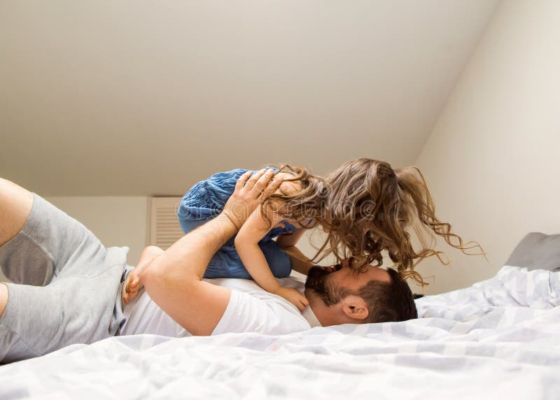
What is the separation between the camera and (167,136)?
10.7 ft

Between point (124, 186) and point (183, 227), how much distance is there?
2239 mm

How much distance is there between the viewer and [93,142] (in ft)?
10.7

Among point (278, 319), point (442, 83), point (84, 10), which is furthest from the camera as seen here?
point (442, 83)

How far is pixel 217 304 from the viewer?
45.8 inches

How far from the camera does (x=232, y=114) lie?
3.16 metres

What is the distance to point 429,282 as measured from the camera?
11.1 ft

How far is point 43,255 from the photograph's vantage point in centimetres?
131

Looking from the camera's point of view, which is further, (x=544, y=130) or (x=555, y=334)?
(x=544, y=130)

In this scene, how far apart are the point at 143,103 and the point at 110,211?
1.01m

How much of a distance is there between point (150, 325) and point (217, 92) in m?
1.98

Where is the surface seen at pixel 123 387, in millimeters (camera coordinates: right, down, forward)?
(-249, 298, 788)

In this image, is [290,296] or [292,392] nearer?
[292,392]

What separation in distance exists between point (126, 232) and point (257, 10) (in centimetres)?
189

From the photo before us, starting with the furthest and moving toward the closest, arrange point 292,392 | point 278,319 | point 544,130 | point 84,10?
point 84,10 → point 544,130 → point 278,319 → point 292,392

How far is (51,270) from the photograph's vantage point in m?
1.34

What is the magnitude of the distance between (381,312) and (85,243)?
0.86 metres

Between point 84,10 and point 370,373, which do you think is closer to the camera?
point 370,373

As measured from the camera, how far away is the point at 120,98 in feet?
9.83

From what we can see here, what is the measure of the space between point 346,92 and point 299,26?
0.55 metres

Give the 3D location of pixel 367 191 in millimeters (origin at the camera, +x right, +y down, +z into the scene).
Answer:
(227, -23, 1287)

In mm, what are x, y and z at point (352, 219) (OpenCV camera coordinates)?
(187, 50, 1276)

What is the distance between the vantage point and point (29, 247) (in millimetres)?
1286
